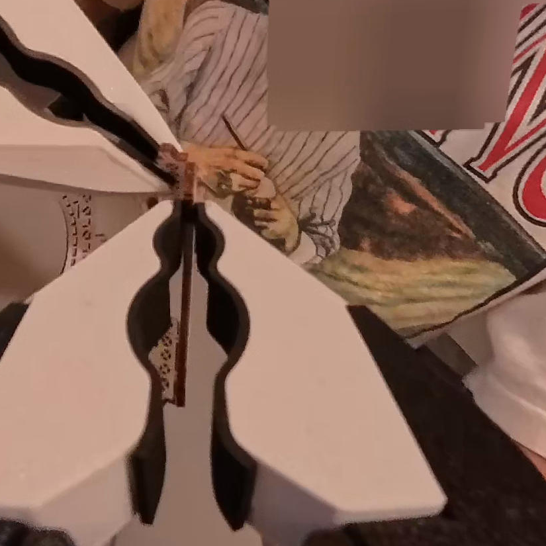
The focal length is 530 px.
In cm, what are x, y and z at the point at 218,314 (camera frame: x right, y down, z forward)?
(-1.2, 0.8, 10.7)

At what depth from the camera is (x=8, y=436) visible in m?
0.068

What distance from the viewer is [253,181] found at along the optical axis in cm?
35.2

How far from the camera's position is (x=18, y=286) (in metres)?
0.225

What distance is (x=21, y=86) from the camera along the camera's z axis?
15.0cm

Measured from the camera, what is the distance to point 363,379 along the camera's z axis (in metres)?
0.085

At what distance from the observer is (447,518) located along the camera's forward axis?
0.224ft

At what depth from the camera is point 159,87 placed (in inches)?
13.42

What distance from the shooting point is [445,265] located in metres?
0.340

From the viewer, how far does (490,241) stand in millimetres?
327
